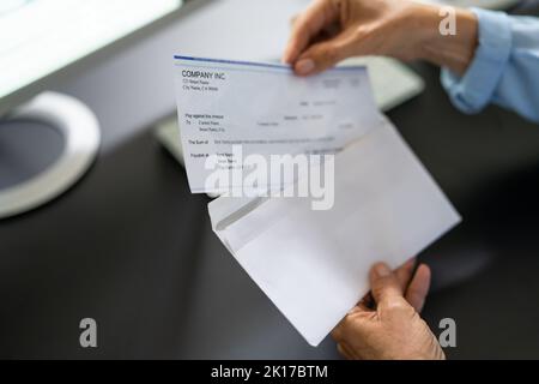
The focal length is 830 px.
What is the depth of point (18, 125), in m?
0.84
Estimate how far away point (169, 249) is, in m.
0.72
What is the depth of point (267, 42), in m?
0.91
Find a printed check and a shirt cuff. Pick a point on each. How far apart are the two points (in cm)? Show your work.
Printed check: at (266, 112), depth: about 64.7 cm
Shirt cuff: at (482, 64), depth: about 73.8 cm
Offset across the image: about 19.8 cm
Depth offset = 73.8 - 64.7 = 9.1 cm
Straight-line distance = sqrt(offset across the image^2 + depth offset^2) = sqrt(19.8^2 + 9.1^2) = 21.8 cm
